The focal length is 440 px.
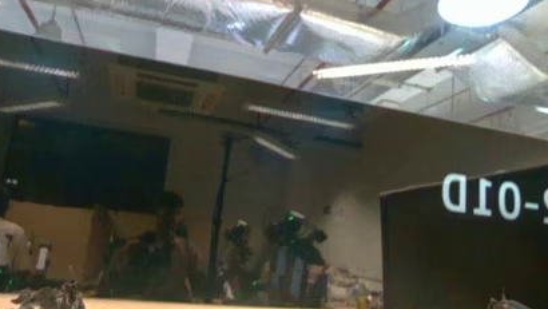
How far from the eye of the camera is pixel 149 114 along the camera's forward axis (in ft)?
2.683

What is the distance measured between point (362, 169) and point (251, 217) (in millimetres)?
258

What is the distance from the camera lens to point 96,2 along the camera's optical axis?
2.852ft

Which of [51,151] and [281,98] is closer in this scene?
[51,151]

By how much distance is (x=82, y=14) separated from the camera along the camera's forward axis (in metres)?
0.854

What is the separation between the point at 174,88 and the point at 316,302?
491mm

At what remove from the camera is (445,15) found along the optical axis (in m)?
1.084

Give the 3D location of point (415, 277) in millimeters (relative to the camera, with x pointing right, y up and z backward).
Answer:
(297, -259, -892)

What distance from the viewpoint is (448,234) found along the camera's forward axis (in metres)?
0.933

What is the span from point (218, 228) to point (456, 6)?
82.0 cm

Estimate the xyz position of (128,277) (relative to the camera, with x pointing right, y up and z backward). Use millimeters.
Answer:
(-249, -213, -752)

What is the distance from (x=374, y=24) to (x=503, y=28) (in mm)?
371

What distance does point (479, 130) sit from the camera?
1000mm

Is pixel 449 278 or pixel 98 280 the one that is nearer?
pixel 98 280

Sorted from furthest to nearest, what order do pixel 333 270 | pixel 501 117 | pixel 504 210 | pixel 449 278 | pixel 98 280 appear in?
pixel 501 117
pixel 504 210
pixel 449 278
pixel 333 270
pixel 98 280

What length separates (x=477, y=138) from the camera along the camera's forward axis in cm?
99.6

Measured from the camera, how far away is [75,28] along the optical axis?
32.31 inches

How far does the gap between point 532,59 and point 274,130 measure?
0.754m

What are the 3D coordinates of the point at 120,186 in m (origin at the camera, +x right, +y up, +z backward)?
(-0.271, -0.058, -0.781)

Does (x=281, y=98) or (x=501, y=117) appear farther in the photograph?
(x=501, y=117)

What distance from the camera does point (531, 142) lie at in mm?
1033

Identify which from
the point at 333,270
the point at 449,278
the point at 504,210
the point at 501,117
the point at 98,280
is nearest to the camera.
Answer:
the point at 98,280

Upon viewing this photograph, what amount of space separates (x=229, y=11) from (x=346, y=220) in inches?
19.91
